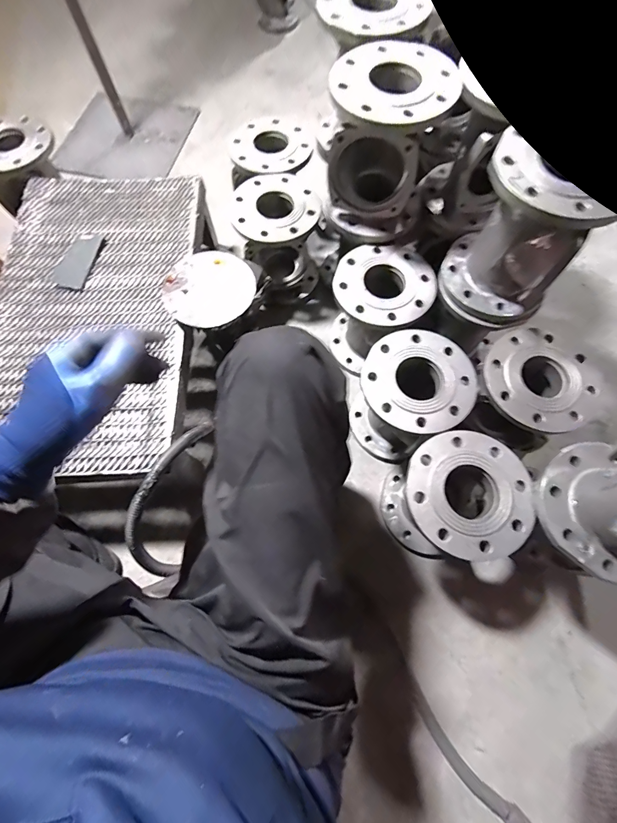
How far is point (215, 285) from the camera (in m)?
0.648
